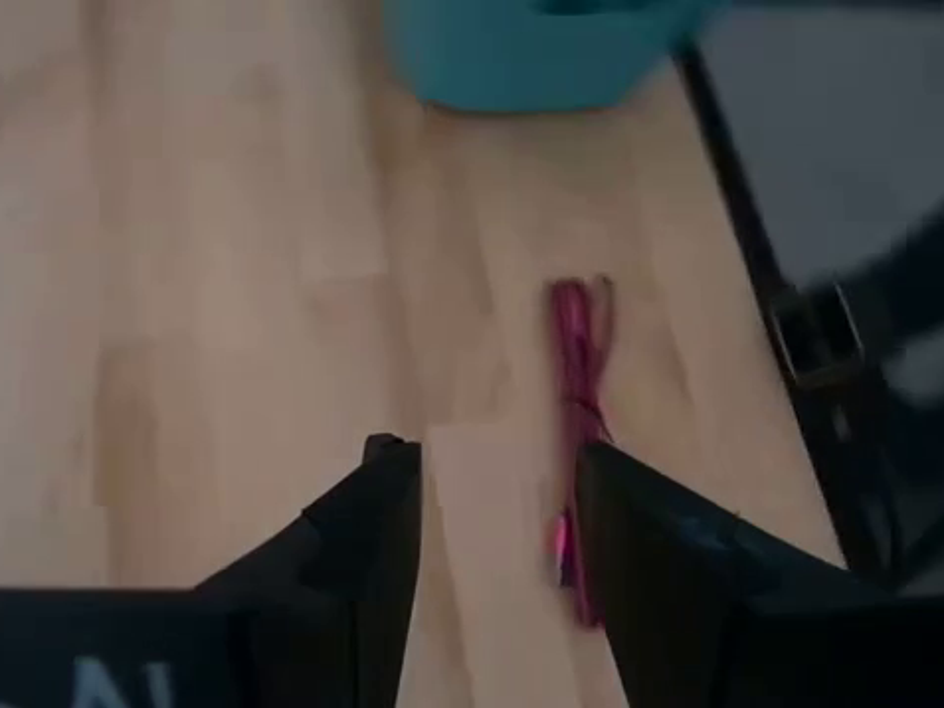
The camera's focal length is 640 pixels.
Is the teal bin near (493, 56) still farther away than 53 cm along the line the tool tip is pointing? No
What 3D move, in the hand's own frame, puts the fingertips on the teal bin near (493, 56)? 0.9 cm right, then 8.9 cm up, then 24.4 cm forward
